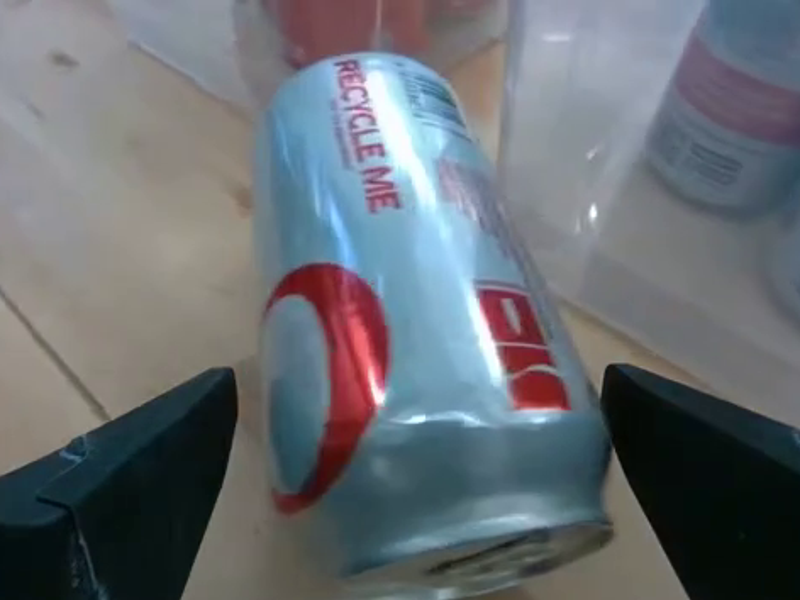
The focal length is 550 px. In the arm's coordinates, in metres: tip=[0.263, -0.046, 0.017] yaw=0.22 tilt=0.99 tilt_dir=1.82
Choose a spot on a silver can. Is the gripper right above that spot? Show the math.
Silver can: at (411, 305)
Spot straight below the gripper: (436, 397)
Offset right in the image ≈ -0.005 m
Offset up in the image ≈ 0.003 m
Image right, in the arm's axes = (cos(yaw), sin(yaw)) = (cos(0.22), sin(0.22)) = (0.976, 0.218)
Image up, in the arm's axes = (-sin(yaw), cos(yaw)) = (-0.218, 0.976)
Move = offset right × image right + offset up × image up = -0.005 × (0.976, 0.218) + 0.003 × (-0.218, 0.976) = (-0.006, 0.002) m
New position = tip + move = (0.263, -0.046) + (-0.006, 0.002) = (0.257, -0.044) m
Distance to move = √((-0.006)² + 0.002²) = 0.006 m
Lined up (within 0.02 m)? 0.006 < 0.02, so yes
